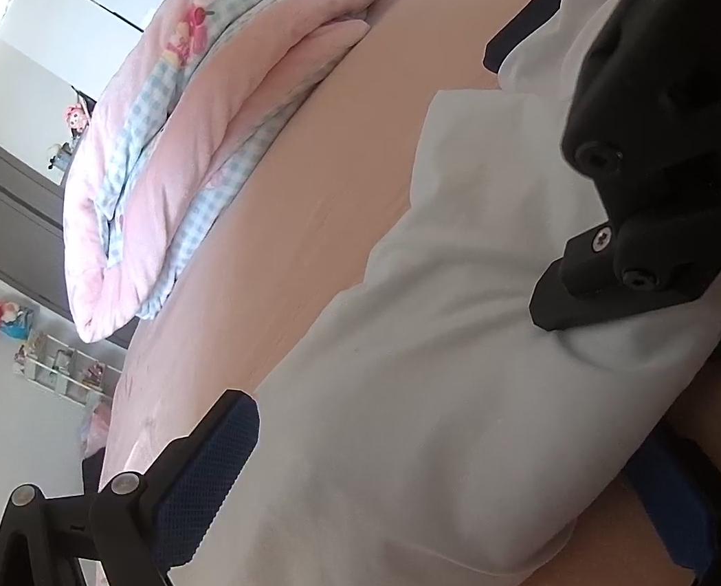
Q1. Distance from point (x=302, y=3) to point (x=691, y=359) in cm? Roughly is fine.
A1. 69

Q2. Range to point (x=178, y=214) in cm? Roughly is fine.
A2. 74

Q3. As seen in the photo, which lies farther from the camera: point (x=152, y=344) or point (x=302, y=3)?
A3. point (x=152, y=344)

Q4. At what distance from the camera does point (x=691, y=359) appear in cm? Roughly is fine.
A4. 6

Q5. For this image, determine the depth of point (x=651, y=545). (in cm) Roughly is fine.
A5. 7

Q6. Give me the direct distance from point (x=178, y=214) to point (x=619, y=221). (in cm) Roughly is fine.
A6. 80

